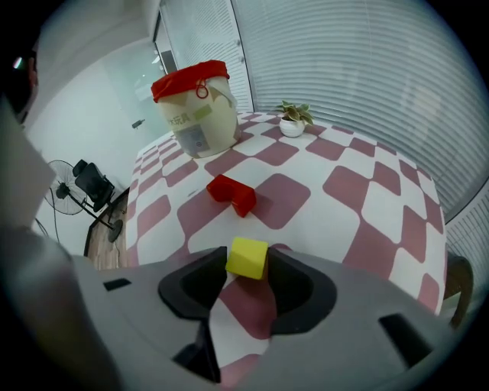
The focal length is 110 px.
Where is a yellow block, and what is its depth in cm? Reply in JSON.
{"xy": [246, 257], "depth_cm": 8.7}
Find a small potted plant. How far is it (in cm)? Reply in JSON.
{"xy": [292, 120], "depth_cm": 22.7}
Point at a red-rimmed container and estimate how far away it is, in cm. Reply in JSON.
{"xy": [197, 108], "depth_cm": 18.5}
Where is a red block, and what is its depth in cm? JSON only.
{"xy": [231, 193], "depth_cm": 15.6}
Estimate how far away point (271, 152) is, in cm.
23.0
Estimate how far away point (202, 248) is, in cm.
12.8
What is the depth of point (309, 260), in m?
0.07
